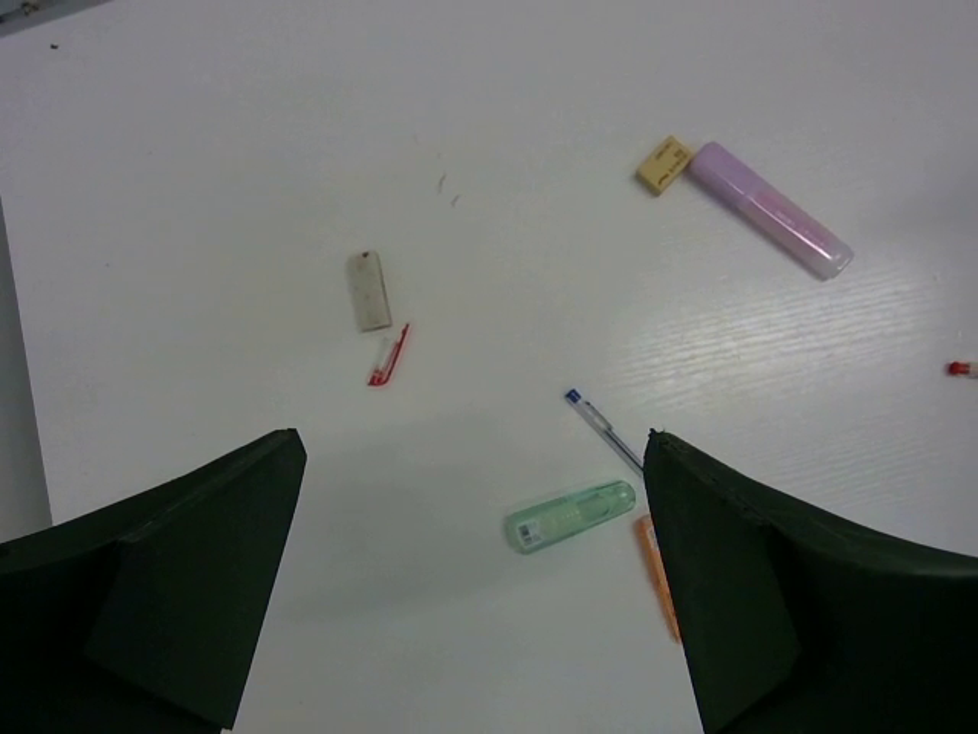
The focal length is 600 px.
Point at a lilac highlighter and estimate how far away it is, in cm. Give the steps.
Position in the image: (725, 176)
Edge pixels: (697, 153), (842, 268)
Span in pixels = sqrt((842 - 697)^2 + (268 - 153)^2) = 185 px
Actual span: about 12.0 cm
Distance from the camera = focal length * actual span / span in pixels = 600 * 12.0 / 185 = 38.9 cm
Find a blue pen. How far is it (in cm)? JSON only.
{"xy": [592, 416], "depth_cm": 40.1}
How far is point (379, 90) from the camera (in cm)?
43.5
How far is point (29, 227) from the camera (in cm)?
46.9
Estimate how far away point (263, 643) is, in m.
0.424
